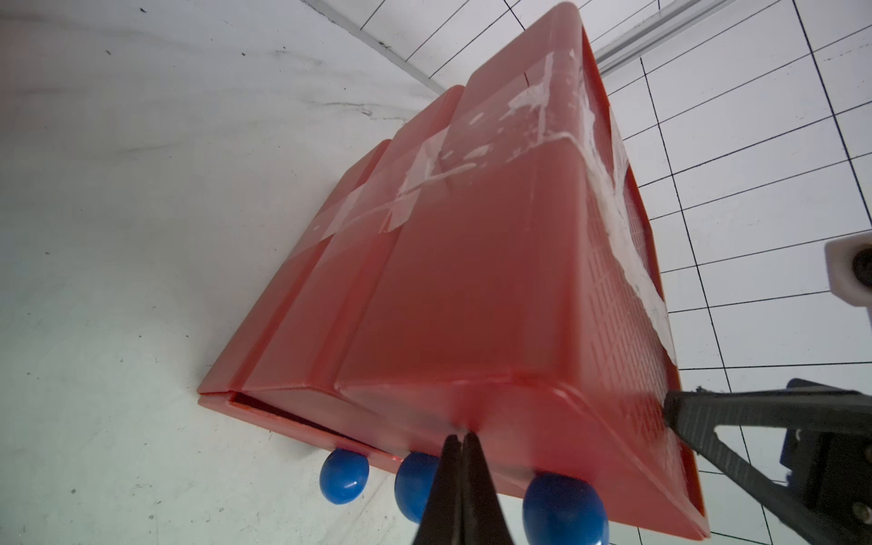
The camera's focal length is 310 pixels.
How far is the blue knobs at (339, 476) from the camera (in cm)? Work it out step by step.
Actual size ≈ 3.0 cm
Edge pixels: (321, 471), (365, 484)
Size in the image = √((365 - 321)² + (484 - 471)²) = 46 px
Distance from the camera = focal length · actual size / size in the image = 310 · 3.0 / 46 = 20.2 cm
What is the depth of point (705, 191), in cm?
44.6
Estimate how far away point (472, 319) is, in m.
0.073
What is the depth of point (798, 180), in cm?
38.7
